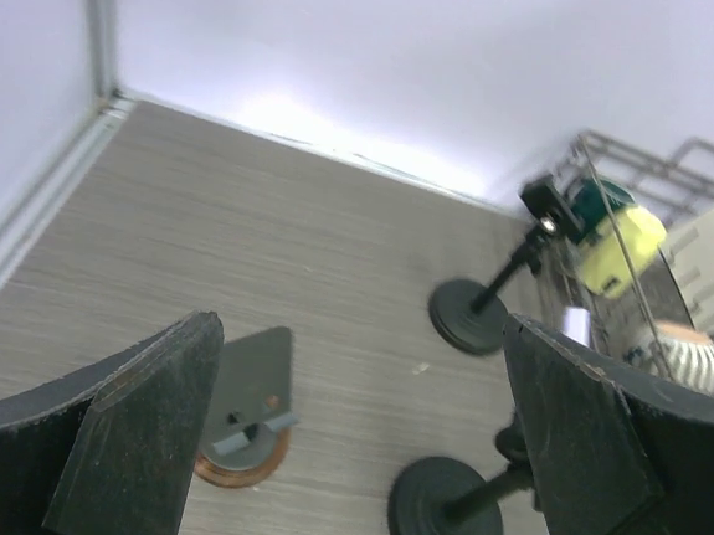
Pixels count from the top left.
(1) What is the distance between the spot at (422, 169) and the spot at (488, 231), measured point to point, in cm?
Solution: 15.5
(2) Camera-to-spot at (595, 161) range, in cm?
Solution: 76.8
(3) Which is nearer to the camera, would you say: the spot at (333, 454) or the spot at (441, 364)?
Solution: spot at (333, 454)
